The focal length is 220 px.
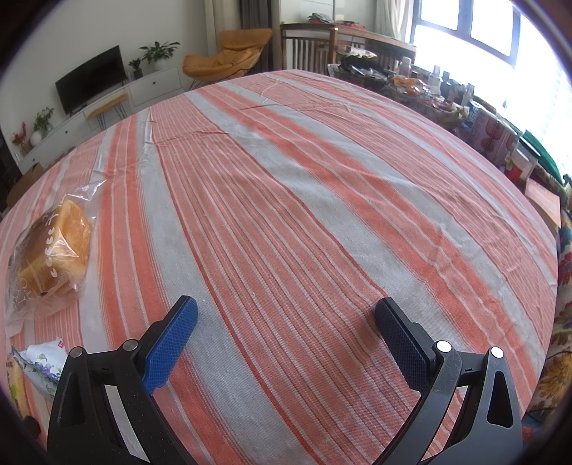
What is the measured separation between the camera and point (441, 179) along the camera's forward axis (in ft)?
0.59

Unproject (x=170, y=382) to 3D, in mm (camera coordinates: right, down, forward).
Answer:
(-59, 77, 87)

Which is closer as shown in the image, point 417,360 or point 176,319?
point 417,360

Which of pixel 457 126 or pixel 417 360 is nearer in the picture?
pixel 417 360

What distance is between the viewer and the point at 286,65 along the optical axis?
172.5 centimetres

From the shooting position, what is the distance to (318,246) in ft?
0.45

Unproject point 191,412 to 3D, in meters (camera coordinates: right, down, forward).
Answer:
(-0.046, 0.089, 0.078)

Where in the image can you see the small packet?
(39, 365)

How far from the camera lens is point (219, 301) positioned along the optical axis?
0.381 ft

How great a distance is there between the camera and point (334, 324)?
0.352 ft

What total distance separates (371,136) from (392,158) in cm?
4.7

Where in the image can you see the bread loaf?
(54, 250)

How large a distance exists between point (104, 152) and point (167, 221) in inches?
9.85

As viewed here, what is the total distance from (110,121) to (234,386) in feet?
9.14

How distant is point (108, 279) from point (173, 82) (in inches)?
106.53

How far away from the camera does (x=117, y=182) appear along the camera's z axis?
0.625 feet

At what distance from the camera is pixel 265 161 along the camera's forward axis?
7.58 inches

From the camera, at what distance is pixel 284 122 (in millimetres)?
243

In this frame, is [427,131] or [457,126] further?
[457,126]
